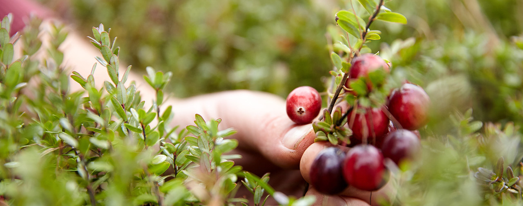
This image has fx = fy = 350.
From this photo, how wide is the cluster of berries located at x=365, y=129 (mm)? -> 42 mm
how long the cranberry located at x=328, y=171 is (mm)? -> 17 mm
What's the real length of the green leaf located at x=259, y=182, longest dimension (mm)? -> 13 mm
